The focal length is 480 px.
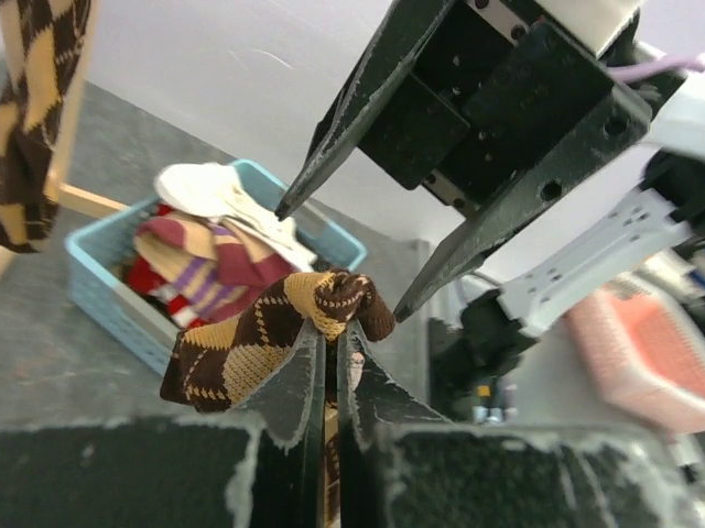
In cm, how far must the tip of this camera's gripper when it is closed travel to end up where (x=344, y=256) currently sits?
48.8

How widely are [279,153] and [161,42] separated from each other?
244mm

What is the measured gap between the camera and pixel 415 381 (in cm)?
63.2

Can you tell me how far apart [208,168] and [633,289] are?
0.939 m

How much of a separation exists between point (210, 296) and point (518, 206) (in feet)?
1.131

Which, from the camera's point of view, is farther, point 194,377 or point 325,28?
point 325,28

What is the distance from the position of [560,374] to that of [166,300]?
2.183ft

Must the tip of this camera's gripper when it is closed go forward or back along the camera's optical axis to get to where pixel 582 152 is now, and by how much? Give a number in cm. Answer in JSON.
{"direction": "forward", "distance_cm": 4.0}

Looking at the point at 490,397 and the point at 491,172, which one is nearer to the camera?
the point at 491,172

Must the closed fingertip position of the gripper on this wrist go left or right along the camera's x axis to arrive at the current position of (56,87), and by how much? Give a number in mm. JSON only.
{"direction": "left", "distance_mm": 138}

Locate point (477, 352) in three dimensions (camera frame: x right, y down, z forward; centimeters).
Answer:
(15.2, 10.9, 58.6)

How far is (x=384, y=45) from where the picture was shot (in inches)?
7.51

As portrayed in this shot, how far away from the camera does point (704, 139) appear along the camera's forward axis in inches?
15.27

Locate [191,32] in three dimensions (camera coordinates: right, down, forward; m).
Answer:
(-0.243, -0.349, 0.706)

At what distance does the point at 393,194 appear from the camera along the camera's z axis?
2.766 feet

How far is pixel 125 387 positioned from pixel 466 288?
1.968 feet

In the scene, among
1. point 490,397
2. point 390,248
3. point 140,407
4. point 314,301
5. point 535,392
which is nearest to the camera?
point 314,301

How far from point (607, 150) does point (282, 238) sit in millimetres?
376

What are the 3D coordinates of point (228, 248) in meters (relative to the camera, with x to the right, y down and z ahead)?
(-0.120, -0.015, 0.458)

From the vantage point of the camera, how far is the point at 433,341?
0.691m

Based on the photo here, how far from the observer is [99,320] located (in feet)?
1.485

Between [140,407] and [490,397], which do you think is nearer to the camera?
[140,407]

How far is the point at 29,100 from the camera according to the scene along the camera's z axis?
22.7 centimetres

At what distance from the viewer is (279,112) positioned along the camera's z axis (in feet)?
2.526

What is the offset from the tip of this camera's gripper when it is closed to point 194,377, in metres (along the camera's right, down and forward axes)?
(-0.046, 0.019, 0.006)

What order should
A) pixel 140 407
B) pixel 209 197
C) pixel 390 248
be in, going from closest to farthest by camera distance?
pixel 140 407 → pixel 209 197 → pixel 390 248

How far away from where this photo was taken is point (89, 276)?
1.343ft
